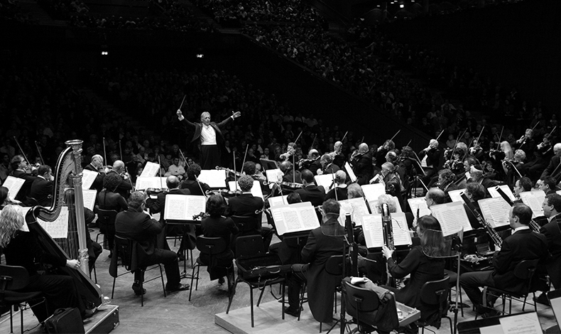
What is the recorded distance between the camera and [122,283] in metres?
7.76

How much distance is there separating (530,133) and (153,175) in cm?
896

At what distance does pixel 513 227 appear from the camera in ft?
19.8

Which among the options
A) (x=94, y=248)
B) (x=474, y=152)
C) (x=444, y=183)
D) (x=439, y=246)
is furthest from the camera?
(x=474, y=152)

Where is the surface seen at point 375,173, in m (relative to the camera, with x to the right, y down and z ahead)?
(2.04, 0.15, 12.46)

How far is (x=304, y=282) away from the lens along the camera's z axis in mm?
6320

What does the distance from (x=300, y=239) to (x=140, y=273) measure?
198 cm

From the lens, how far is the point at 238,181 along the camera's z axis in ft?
25.0

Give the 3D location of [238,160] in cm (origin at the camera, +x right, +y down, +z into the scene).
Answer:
(-114, -18, 1562)

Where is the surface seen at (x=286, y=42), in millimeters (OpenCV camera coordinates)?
(234, -4840, 22453)

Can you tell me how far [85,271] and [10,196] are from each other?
2.89 meters

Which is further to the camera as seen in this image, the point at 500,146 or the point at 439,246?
the point at 500,146

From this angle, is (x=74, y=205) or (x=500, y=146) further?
(x=500, y=146)

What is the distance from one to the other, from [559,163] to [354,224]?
5.90 m

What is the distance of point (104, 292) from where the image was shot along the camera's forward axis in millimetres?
7422

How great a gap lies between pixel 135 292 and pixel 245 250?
1738mm

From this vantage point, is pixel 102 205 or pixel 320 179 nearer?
pixel 102 205

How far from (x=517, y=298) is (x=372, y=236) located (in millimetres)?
1844

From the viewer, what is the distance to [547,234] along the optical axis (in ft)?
20.6

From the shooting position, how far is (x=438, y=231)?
211 inches

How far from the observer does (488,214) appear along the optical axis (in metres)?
6.82

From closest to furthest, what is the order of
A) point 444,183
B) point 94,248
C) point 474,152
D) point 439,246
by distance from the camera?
point 439,246 → point 94,248 → point 444,183 → point 474,152

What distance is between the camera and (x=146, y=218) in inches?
261
